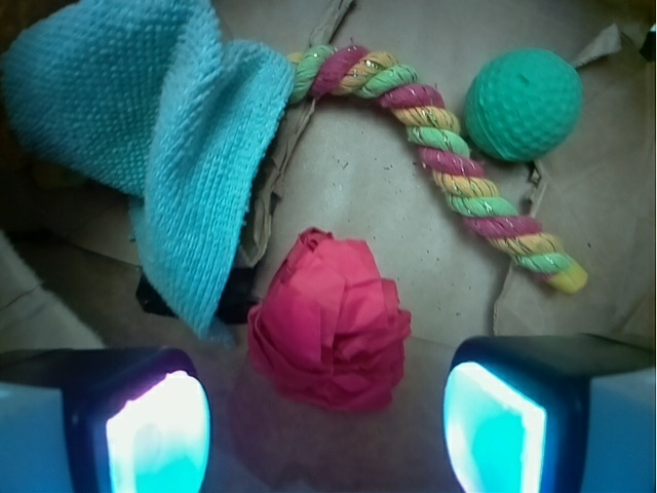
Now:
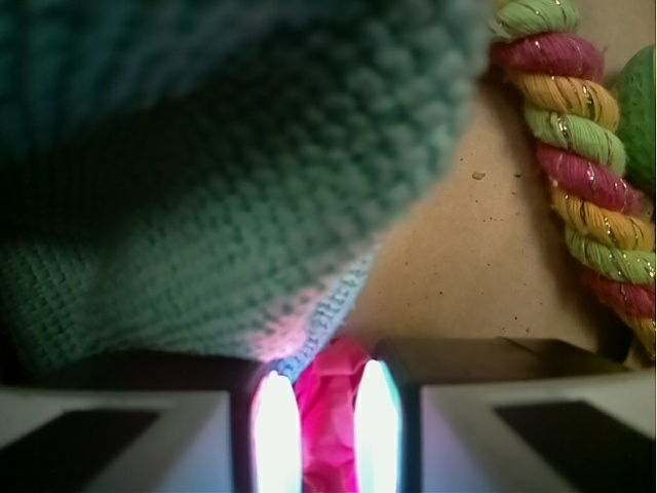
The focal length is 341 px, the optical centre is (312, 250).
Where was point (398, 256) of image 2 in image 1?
[343, 221]
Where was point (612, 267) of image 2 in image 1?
[467, 207]
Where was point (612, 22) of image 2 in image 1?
[471, 57]
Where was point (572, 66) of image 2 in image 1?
[412, 101]
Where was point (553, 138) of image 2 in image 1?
[417, 140]
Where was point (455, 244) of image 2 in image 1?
[377, 211]
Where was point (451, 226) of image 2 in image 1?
[373, 201]
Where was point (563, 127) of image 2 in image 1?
[418, 134]
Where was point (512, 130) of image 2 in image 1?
[403, 141]
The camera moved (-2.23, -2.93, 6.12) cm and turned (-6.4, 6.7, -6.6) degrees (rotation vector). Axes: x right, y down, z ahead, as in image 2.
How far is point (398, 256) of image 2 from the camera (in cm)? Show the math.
Same point in image 1: (343, 221)
Lens distortion: small
With the camera's turn undone = (343, 221) rotated by (6.4, -6.7, 6.6) degrees = (309, 184)
Disparity in x = 309 - 398 = -89 px
Pixels from centre = 309 - 312 = -3 px
Depth = (focal length * move right - pixels from centre * move ahead) / disparity = (341 * (-2.23) - (-3) * 6.12) / (-89) = (-760.43 - (-18.36)) / (-89) = -742.07 / (-89) = 8.3 cm
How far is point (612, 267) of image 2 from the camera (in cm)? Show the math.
Same point in image 1: (467, 207)
Lens distortion: too large to triangulate
Depth by eye ~ 7.2 cm
